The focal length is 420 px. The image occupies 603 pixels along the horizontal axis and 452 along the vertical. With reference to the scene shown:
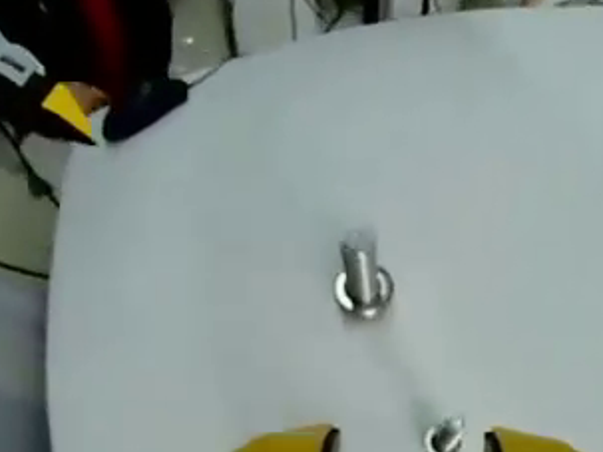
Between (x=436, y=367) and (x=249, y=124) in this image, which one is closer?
(x=436, y=367)

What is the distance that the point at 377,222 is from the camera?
1.007 ft

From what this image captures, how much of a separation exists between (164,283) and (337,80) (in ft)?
0.907

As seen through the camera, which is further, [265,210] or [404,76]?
[404,76]

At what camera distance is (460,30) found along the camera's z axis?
49.1cm

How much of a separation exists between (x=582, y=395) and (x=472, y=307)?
0.300 ft

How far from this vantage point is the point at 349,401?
9.00 inches

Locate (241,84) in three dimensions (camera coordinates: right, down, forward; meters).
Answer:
(-0.073, -0.161, 0.467)

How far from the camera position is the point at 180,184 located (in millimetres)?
373

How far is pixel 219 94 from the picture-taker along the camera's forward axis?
45.9 centimetres

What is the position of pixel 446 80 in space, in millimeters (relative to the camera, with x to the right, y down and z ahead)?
(149, -158, 414)

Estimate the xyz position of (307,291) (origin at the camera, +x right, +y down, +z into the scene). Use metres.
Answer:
(0.004, 0.044, 0.280)

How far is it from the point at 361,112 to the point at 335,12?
201.8 cm

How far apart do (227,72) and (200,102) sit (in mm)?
62

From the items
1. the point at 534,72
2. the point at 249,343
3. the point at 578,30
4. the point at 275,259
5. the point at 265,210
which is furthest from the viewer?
the point at 578,30

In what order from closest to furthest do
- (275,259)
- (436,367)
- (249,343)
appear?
1. (436,367)
2. (249,343)
3. (275,259)

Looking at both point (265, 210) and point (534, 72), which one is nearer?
point (265, 210)

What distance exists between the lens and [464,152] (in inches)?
13.40

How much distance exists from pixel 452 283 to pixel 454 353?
5.0cm

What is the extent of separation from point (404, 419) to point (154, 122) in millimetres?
393

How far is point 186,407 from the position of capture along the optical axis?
9.57 inches

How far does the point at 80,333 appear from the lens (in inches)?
11.51

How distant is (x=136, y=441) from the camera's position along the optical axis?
23.3 centimetres
